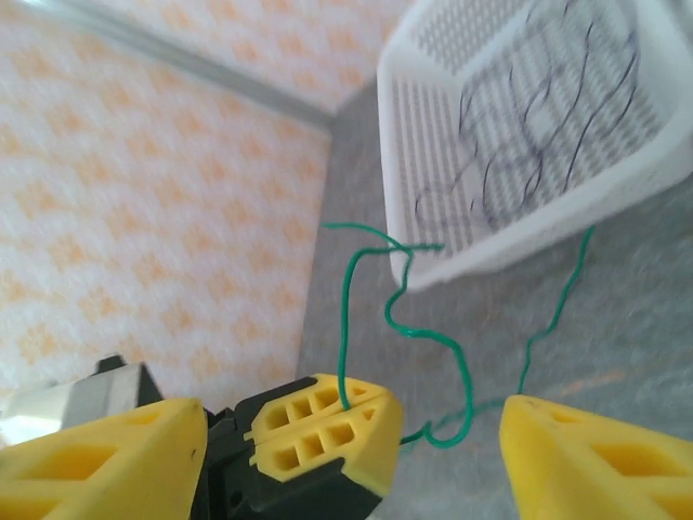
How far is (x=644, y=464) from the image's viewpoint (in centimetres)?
7.0

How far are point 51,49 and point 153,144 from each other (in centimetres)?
20.8

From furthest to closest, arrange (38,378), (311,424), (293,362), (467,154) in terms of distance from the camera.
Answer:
(293,362) > (38,378) > (467,154) > (311,424)

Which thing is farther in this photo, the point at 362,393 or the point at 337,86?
the point at 337,86

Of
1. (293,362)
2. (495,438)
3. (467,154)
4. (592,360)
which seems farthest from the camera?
(293,362)

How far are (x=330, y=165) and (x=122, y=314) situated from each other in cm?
46.9

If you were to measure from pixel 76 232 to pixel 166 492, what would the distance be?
2.372 feet

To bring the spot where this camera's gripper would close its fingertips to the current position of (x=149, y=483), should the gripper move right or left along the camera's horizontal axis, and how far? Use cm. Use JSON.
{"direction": "left", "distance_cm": 3.4}

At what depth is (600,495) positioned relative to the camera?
0.059 metres

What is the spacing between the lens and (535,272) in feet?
1.288

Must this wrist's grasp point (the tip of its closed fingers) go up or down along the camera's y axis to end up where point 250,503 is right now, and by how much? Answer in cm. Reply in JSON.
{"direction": "down", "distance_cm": 5.5}

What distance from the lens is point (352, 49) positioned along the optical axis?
2.404 feet

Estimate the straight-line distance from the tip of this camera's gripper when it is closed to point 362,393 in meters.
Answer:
0.099

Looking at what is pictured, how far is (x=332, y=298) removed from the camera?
2.370 ft

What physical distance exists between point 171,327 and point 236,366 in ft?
0.444

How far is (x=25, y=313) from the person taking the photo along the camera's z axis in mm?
621

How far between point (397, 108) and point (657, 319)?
34.2cm

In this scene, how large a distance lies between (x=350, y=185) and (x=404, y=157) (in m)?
0.301

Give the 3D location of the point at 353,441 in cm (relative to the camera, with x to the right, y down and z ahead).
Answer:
(0.1, 7.3, 16.6)

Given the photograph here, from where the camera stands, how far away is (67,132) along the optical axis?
26.95 inches

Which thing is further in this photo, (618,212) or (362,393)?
(618,212)

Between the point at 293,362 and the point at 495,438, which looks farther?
the point at 293,362

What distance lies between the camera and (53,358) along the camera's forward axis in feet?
2.070

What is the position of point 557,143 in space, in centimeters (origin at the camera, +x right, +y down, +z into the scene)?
(19.4, -10.6, 39.6)

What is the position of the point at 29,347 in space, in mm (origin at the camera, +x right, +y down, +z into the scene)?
(-474, 134, 618)

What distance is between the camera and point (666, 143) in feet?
0.724

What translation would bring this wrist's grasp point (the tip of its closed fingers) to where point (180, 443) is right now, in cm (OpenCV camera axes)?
(-3.4, 0.1, -1.1)
